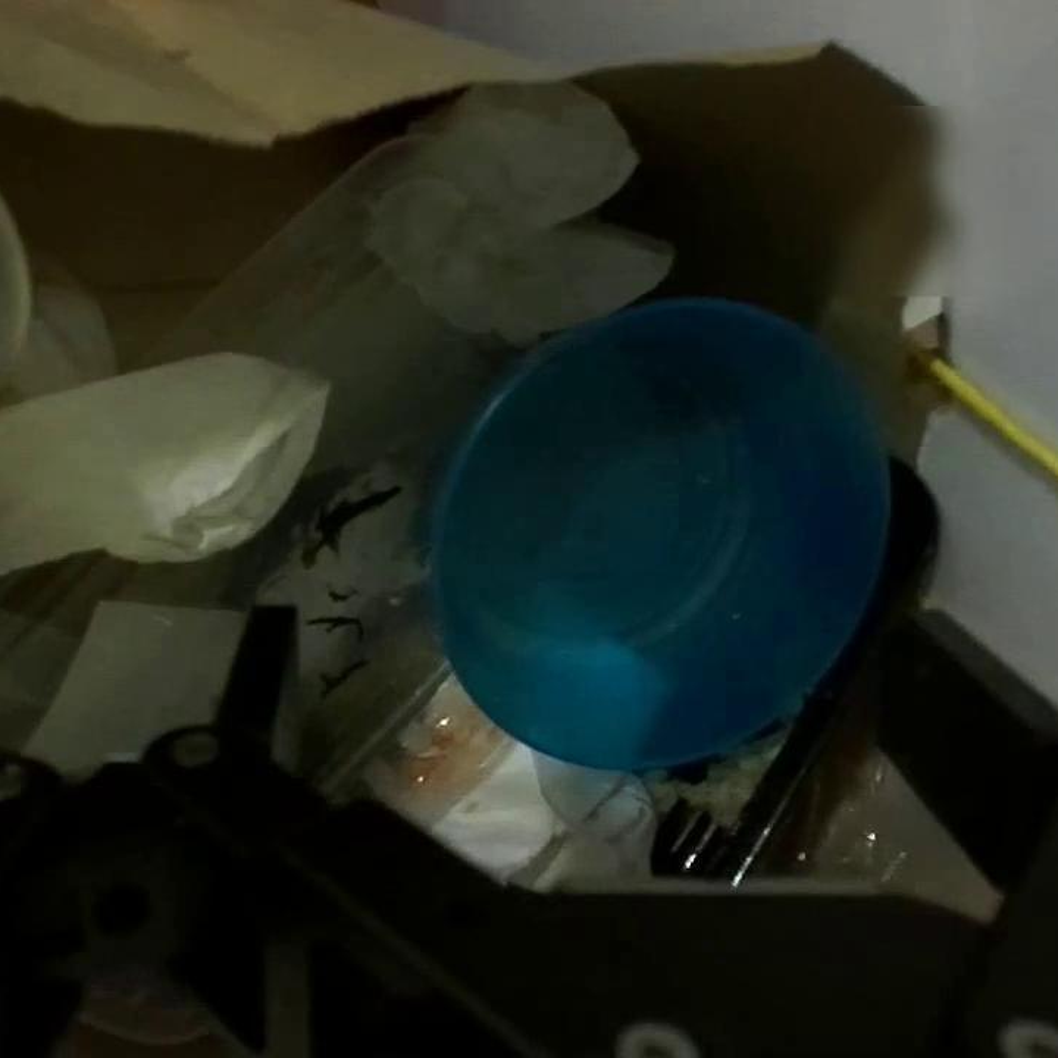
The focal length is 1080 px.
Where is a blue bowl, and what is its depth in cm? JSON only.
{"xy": [661, 537], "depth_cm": 31.3}
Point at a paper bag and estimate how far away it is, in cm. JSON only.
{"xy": [285, 80], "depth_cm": 17.6}
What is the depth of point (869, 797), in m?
0.301
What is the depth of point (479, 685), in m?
0.271
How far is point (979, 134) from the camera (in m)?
0.217
